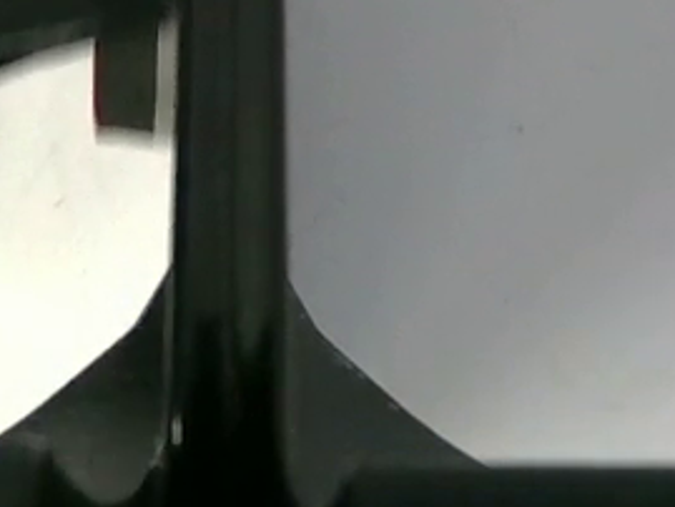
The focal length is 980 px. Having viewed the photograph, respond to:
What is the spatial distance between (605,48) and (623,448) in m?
0.102

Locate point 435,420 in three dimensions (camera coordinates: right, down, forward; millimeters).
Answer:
(27, 46, 286)

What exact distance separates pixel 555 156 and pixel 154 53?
0.446 feet

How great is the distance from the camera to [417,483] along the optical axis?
34mm

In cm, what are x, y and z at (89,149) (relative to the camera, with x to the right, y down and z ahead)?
(-11.4, -4.8, 43.7)

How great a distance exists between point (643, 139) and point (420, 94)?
7.6cm

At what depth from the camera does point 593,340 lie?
25.7 centimetres

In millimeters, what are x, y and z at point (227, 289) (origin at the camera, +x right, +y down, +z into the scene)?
(-9, 3, 79)

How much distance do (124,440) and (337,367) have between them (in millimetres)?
28

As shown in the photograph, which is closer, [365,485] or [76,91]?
[365,485]

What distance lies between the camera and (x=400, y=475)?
0.114 ft

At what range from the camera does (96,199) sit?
425mm

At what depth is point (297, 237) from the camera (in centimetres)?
33.4

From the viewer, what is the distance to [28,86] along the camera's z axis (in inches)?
19.27

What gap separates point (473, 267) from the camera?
28.4 centimetres

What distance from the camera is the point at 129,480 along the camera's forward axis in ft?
0.218

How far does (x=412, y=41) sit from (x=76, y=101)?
0.203 metres

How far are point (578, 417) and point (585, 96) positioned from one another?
8.4 centimetres

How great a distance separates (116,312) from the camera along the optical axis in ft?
1.320
